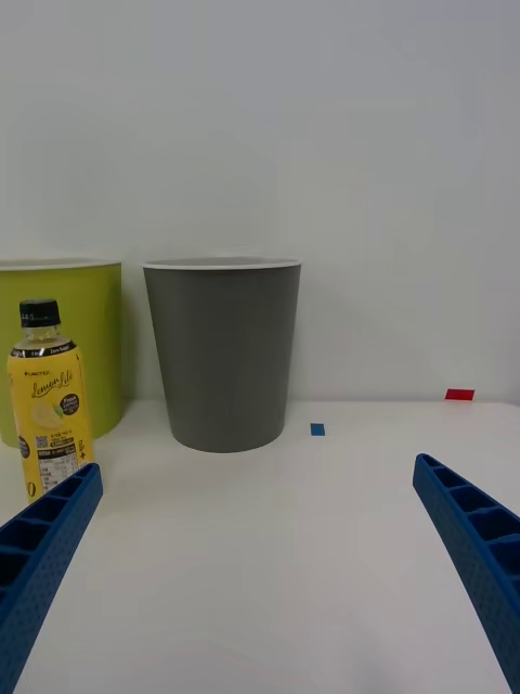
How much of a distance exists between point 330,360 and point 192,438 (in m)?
0.265

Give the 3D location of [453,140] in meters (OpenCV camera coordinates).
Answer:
(0.267, -0.285, 0.578)

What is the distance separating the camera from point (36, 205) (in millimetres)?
615

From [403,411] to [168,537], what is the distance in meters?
0.417

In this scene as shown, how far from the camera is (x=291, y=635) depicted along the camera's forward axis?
288mm

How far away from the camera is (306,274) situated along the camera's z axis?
0.642 m

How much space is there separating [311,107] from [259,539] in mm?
536

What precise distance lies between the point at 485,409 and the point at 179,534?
20.25 inches

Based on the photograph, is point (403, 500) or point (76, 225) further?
point (76, 225)

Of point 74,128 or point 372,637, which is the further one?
point 74,128

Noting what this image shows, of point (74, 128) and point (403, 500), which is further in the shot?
point (74, 128)

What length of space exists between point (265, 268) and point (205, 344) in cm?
10.9

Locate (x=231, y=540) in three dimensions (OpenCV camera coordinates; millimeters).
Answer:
(-24, 172, 379)

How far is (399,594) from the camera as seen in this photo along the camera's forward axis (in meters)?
0.321

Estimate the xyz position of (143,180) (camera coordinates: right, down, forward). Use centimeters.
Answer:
(-16.4, -23.9, 60.4)

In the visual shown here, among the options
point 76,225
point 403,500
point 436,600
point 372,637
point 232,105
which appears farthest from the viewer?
point 76,225

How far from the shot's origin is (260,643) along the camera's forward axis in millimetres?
283

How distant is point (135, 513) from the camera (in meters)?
0.416

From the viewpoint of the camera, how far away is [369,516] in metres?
0.410

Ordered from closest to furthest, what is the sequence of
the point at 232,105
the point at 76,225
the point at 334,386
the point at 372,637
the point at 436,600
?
1. the point at 372,637
2. the point at 436,600
3. the point at 232,105
4. the point at 76,225
5. the point at 334,386

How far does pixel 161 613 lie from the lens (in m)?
0.306

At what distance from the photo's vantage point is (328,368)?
0.688m

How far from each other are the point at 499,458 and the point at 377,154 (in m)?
0.430
